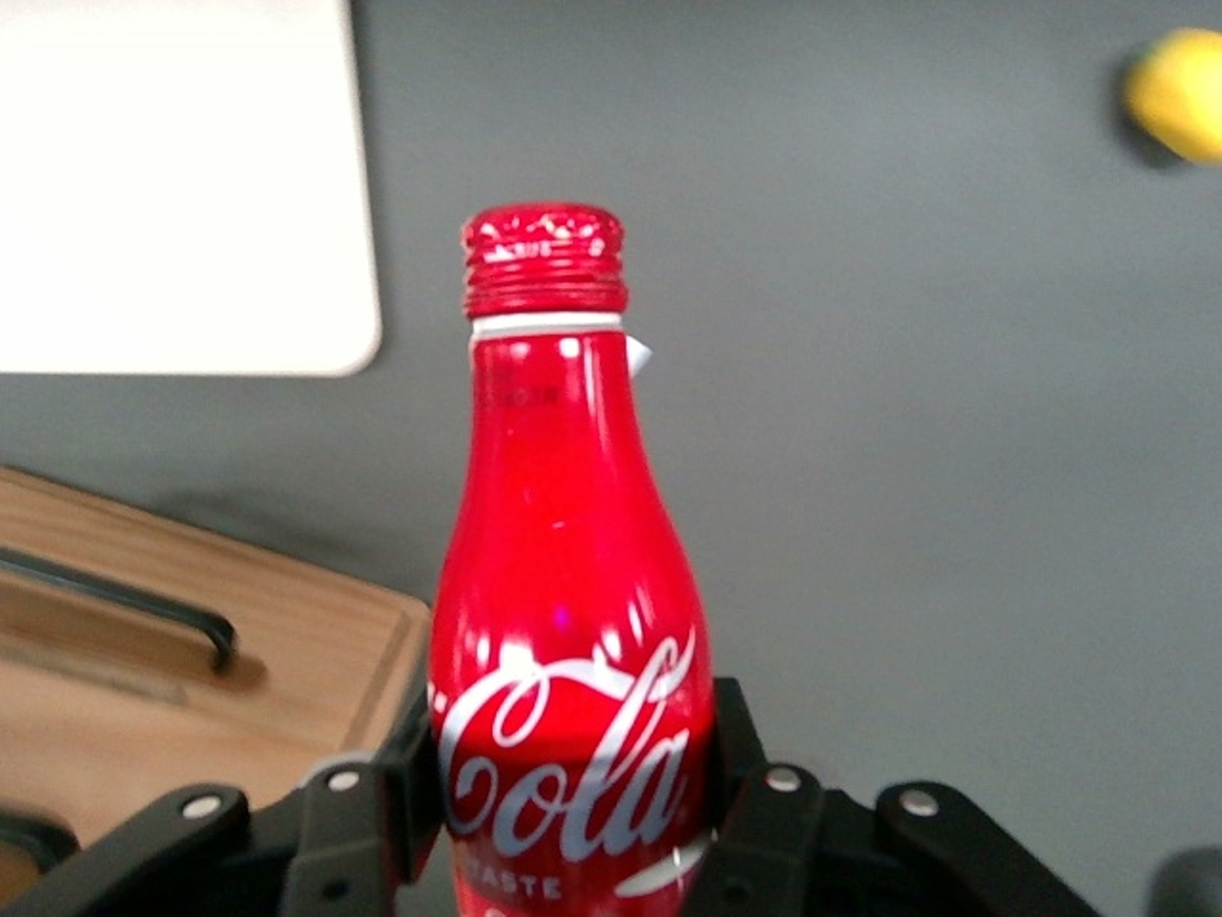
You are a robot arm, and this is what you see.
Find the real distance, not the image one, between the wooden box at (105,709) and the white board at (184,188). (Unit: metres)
Between the wooden box at (105,709) and the white board at (184,188), the distance is 0.295 meters.
